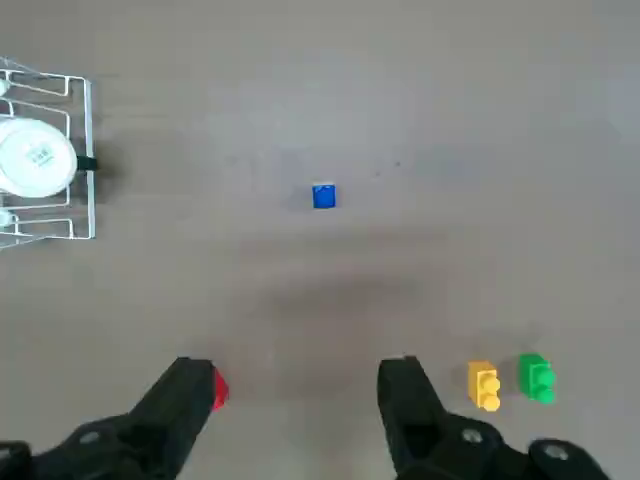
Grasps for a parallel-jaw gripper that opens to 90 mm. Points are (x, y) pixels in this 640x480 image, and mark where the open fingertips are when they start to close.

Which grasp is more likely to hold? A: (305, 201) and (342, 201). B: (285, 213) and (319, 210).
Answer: A

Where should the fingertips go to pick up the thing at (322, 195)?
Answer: [[306, 197], [340, 195]]

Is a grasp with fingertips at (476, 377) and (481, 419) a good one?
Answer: No

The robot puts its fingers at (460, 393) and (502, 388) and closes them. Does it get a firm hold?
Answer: Yes

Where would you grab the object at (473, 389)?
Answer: [[463, 374], [499, 394]]

